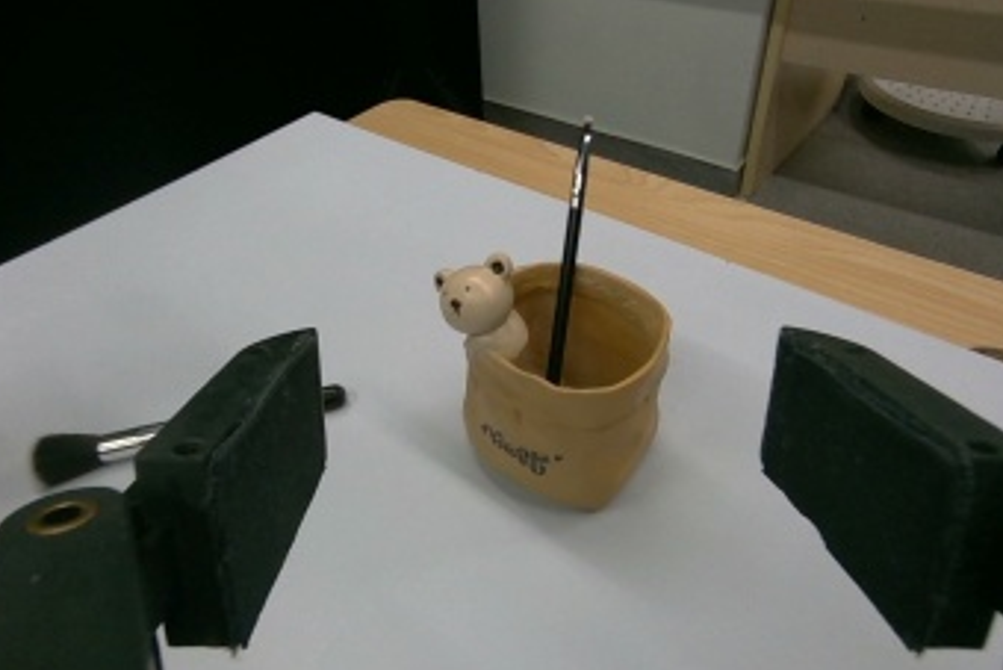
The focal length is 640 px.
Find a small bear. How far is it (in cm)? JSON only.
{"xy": [473, 287], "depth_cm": 22.5}
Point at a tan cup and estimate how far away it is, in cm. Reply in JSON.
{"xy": [561, 438], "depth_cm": 23.5}
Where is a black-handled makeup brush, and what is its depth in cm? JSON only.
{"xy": [69, 453], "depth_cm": 30.0}
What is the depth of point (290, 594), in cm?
25.3
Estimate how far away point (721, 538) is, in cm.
25.5
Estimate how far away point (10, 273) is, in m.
0.439
